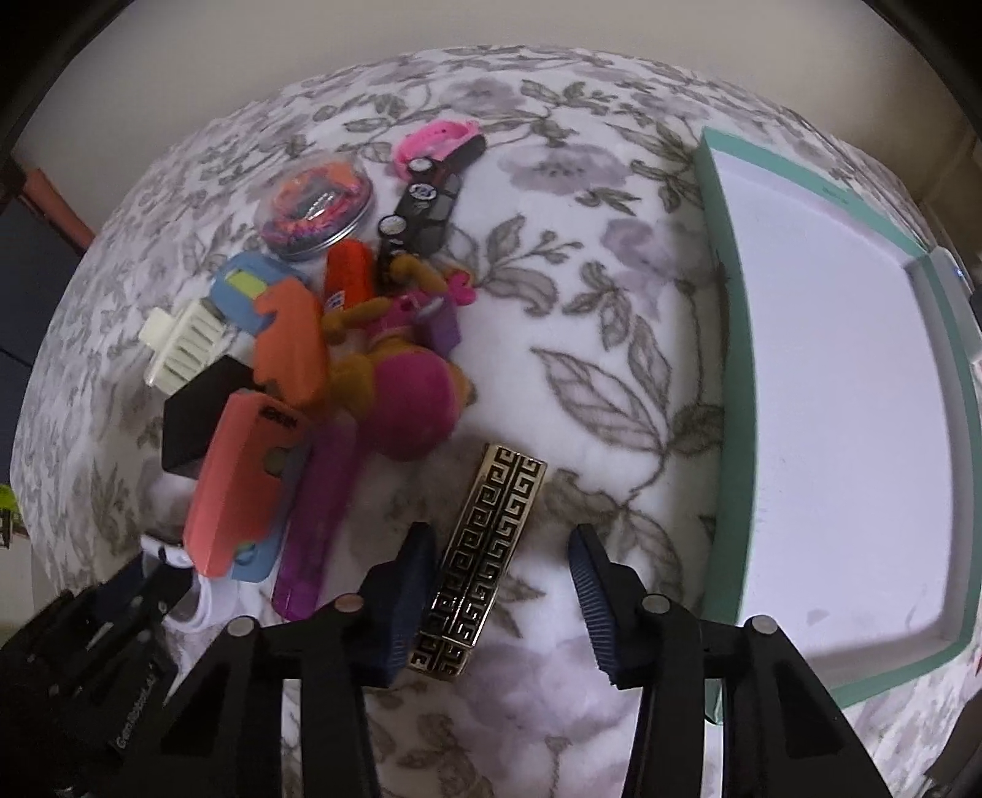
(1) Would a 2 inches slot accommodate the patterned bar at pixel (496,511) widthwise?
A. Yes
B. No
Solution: A
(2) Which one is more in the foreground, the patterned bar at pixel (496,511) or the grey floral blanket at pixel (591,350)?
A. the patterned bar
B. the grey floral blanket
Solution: A
